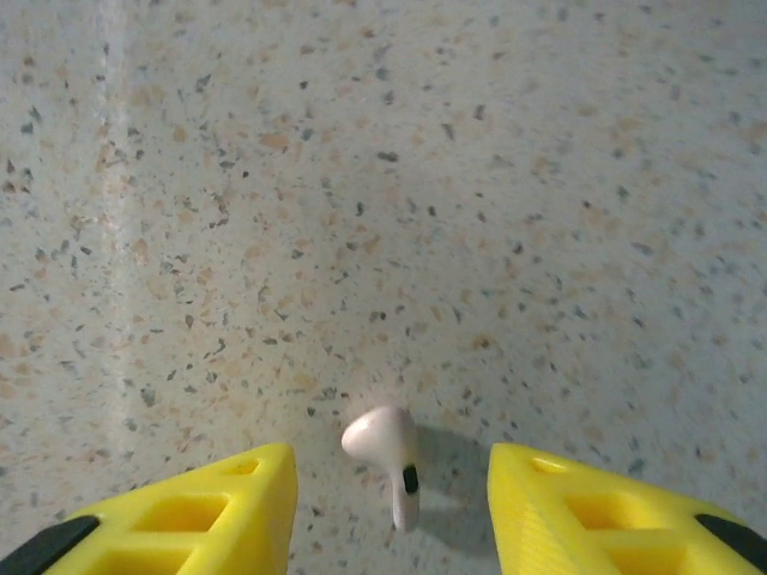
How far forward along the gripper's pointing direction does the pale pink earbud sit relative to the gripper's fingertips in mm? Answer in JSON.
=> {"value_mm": 10}
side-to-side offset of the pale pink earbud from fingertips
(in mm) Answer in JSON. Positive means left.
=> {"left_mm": 2}
